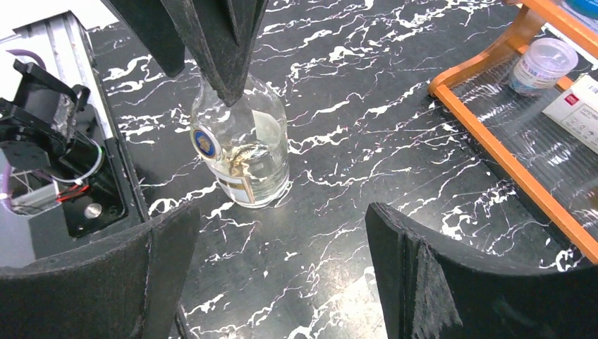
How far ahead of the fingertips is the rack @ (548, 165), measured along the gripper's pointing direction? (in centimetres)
18 cm.
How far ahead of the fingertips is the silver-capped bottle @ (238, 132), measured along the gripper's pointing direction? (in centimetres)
11 cm.
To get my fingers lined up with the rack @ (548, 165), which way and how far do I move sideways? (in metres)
0.35 m to the right.
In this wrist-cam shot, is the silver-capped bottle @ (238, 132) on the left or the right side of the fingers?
Left.
